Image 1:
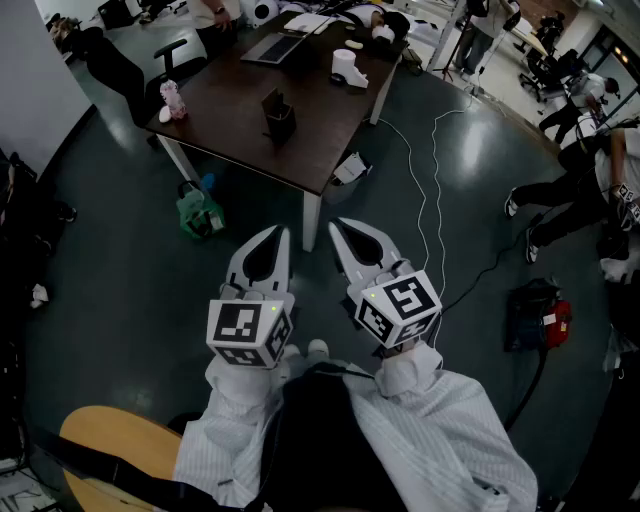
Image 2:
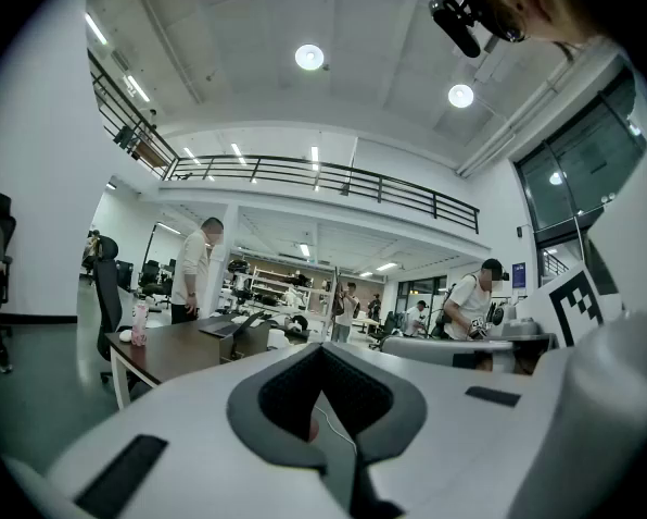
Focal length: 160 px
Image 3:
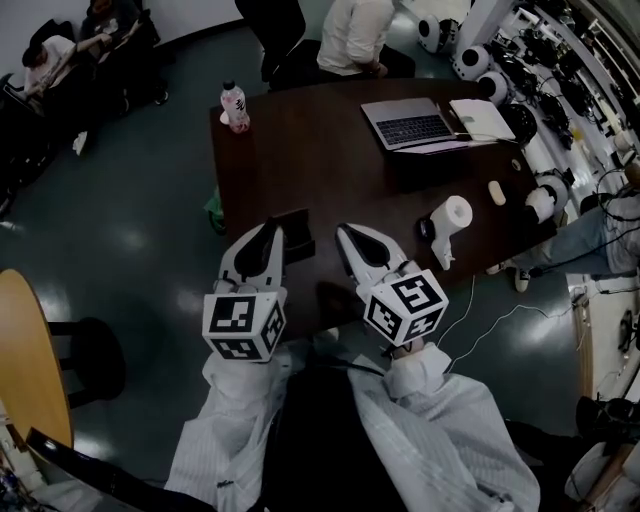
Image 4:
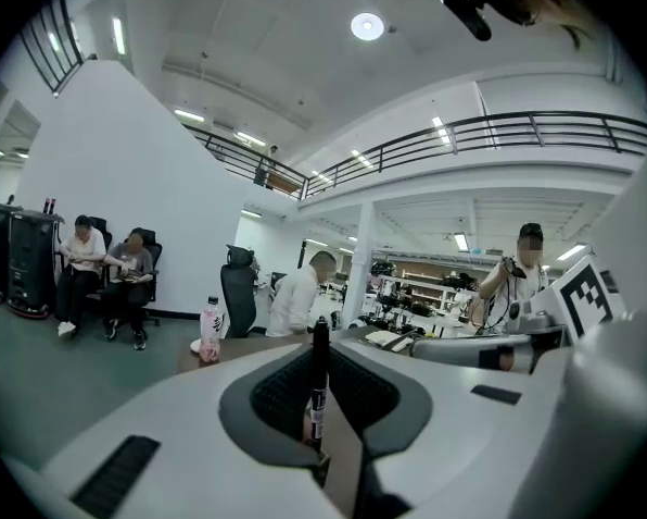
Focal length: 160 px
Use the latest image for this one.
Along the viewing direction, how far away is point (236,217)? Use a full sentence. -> From the look of it, point (236,217) is 2.18 metres from the camera.
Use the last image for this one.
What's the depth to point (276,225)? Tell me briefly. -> Point (276,225) sits 5.04 metres from the camera.
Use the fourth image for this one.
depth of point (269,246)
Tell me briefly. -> The distance between the lens and point (269,246) is 4.95 metres.
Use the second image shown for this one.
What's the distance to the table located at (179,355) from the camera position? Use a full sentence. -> Seen from the camera, the table located at (179,355) lies at a depth of 0.48 metres.
